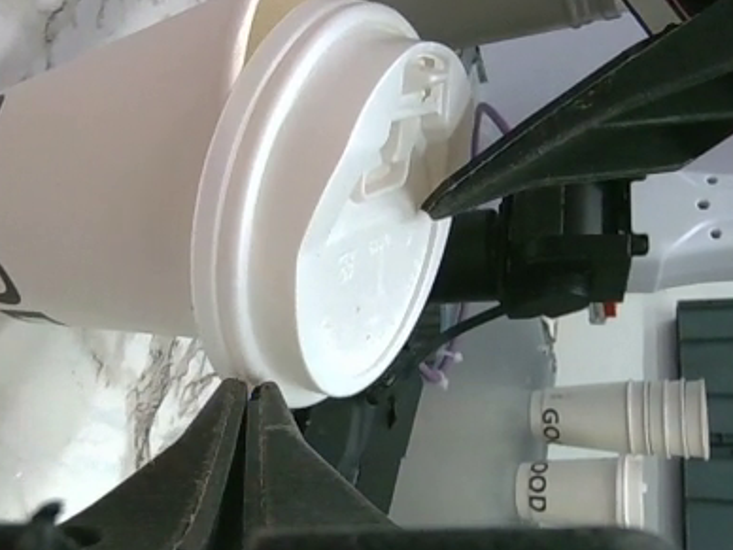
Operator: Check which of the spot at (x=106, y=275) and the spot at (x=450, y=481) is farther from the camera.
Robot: spot at (x=450, y=481)
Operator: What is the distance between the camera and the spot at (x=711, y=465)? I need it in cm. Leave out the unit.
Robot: 243.1
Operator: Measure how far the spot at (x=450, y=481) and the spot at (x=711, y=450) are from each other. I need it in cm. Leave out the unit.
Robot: 215.1
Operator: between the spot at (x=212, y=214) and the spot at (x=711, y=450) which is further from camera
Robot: spot at (x=711, y=450)
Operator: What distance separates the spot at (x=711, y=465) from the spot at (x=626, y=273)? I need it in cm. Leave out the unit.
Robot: 228.8
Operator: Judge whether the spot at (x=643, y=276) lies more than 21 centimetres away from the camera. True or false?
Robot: True
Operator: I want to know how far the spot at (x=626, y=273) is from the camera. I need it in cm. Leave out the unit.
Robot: 43.0
